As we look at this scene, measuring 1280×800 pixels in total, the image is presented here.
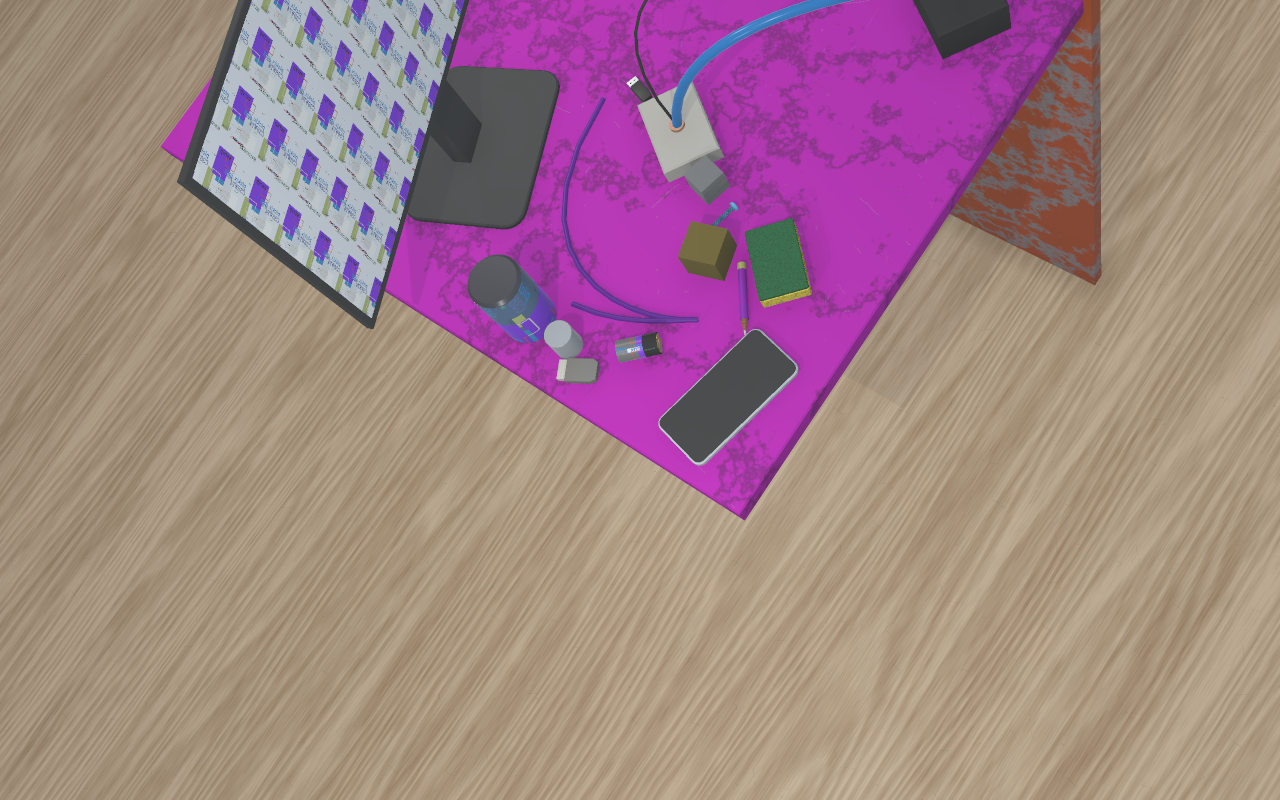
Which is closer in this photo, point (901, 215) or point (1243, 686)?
point (901, 215)

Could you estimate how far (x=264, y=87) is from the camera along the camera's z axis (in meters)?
1.383

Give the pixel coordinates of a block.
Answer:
[706,179]

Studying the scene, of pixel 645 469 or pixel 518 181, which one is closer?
pixel 518 181

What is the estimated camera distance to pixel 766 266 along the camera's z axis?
162.9 cm

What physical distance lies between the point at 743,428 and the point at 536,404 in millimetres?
1087

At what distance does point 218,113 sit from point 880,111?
2.501 ft

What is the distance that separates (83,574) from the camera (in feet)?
9.264

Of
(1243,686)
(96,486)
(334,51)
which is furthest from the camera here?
(96,486)

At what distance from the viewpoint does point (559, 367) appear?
168.7cm

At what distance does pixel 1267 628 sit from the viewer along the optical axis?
85.10 inches

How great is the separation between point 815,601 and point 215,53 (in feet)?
5.965

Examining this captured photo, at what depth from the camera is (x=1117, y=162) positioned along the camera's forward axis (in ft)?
8.077

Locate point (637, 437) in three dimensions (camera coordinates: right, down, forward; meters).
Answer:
(-0.003, 0.043, 1.638)

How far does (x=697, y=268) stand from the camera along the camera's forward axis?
5.439 ft

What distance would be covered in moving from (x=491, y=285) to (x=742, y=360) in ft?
0.971

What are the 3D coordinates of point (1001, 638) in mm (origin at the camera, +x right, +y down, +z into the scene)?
(573, 378, 2271)

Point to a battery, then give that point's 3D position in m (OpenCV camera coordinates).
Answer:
[638, 347], at (-0.002, -0.060, 1.646)

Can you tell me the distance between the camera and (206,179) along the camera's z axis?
132.0cm
